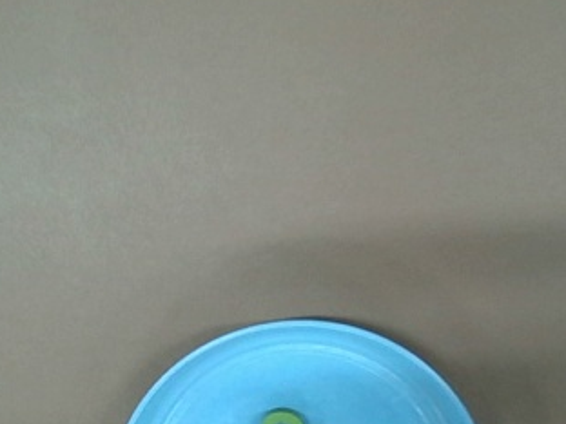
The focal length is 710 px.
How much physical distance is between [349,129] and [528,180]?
0.100 meters

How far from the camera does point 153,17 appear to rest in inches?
14.94

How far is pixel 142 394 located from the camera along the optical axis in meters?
0.379

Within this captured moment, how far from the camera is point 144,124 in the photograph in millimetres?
380

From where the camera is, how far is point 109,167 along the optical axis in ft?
1.247

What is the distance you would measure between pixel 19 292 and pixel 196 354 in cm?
10.7

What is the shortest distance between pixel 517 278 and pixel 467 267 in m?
0.029

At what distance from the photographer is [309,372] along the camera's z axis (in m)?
0.371

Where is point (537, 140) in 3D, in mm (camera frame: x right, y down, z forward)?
(135, -37, 375)

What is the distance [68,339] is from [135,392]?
46mm

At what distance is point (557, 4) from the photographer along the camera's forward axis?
14.75 inches

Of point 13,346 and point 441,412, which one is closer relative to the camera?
point 441,412

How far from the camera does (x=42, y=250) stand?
38.1 cm

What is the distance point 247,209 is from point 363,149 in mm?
69

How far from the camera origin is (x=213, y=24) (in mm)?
379

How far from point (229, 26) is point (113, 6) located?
6.0cm

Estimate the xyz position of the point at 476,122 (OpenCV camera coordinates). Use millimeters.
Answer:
(102, -47, 376)

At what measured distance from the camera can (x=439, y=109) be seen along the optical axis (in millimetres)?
376

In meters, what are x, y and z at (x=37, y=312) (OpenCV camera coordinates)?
(-0.133, 0.055, 0.381)
